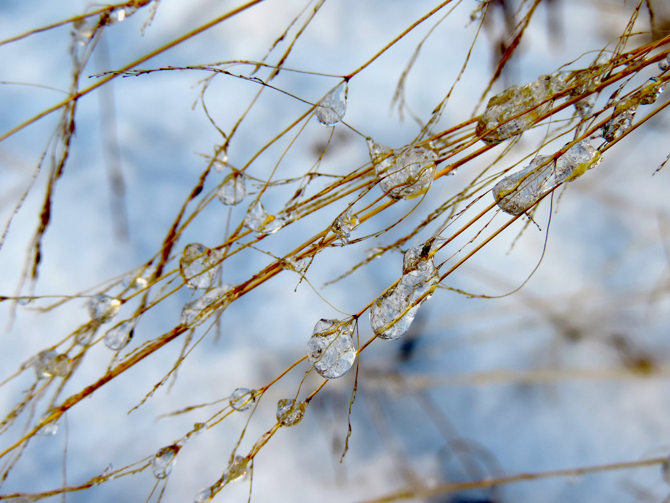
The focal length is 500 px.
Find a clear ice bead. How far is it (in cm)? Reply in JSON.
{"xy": [542, 177], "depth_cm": 6.3}
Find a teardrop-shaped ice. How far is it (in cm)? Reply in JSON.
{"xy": [404, 294], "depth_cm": 6.5}
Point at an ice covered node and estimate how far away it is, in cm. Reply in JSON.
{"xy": [332, 348], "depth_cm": 6.7}
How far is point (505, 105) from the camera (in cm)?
6.8
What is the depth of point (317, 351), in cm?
6.7
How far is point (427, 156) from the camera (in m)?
0.068
